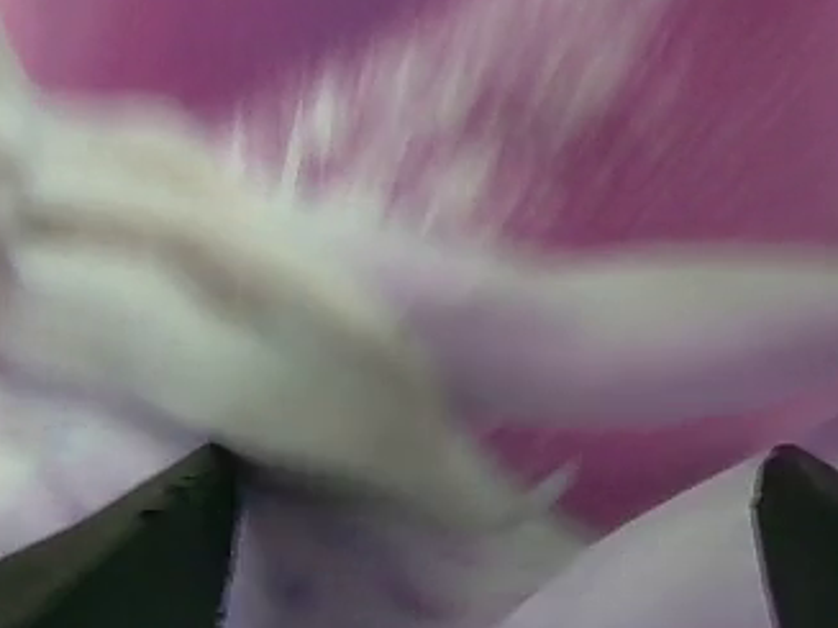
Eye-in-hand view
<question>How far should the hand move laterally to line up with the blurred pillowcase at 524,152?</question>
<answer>Close to 0.4 cm to the right.</answer>
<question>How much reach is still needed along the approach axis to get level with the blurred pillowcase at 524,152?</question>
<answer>3.6 cm from the fingertips.</answer>
